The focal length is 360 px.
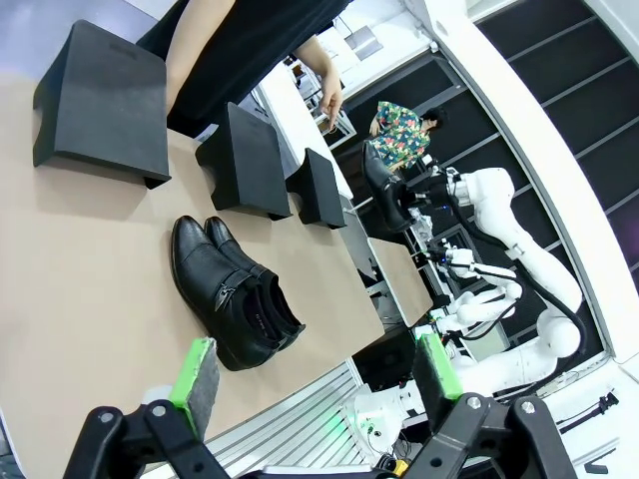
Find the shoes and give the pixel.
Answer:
(235, 293)

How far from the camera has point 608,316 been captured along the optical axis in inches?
134.84

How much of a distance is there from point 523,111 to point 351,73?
2.680m

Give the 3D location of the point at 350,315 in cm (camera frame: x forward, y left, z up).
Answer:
(107.3, -9.7, -21.3)

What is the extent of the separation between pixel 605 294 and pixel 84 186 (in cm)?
499.1

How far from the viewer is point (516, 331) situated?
13.874ft

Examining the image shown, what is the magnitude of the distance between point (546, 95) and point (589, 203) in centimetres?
154.6

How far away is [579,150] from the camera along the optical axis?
3742 mm

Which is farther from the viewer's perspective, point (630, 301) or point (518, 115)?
point (518, 115)

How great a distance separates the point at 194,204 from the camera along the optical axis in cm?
67.5

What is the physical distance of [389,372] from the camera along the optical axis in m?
2.174

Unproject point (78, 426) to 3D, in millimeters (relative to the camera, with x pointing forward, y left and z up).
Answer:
(289, 255, -193)

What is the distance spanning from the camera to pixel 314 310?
0.883m

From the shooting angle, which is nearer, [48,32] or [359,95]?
[48,32]

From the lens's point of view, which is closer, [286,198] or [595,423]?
[286,198]

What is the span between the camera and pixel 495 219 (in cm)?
82.9

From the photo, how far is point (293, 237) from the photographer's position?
0.998m

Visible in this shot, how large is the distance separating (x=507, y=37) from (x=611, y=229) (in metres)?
3.010
